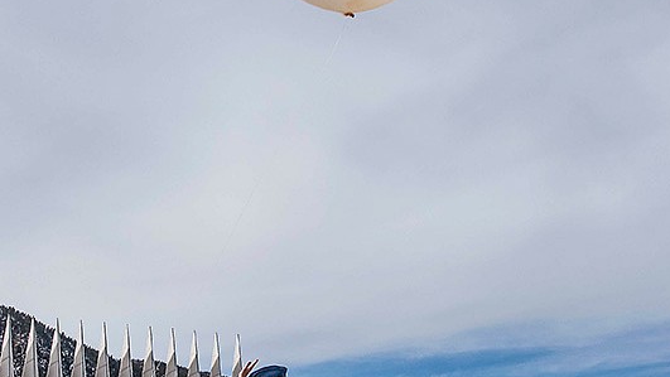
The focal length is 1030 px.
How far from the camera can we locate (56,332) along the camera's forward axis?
229 ft

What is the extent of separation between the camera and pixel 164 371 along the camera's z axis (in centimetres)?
7397

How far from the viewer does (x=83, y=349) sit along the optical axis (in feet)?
227

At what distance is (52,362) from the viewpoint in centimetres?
6687
